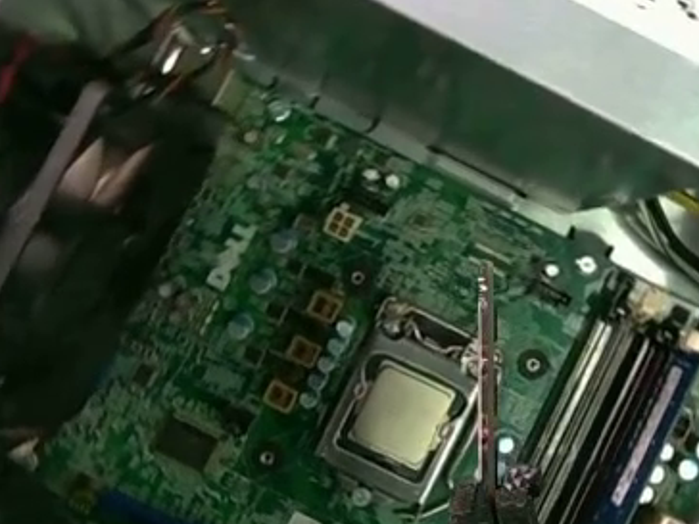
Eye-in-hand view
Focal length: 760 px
For the spot at pixel (x=8, y=154) versus the spot at pixel (x=98, y=62), closer to the camera is the spot at pixel (x=8, y=154).
The spot at pixel (x=166, y=407) is at a depth of 29.8 cm.
Relative to the camera, the spot at pixel (x=463, y=473) sits at a depth of 28.8 cm.
In this image, the depth of the spot at pixel (x=315, y=290) is roughly 29.4 cm.
The straight-line distance between the spot at pixel (x=98, y=62) and the spot at pixel (x=8, y=154) is 6.9 cm.
The range from the camera to the spot at pixel (x=667, y=121) is 14.7 cm.
The estimated depth of the spot at pixel (x=563, y=164) from the camera is 20.7 cm.
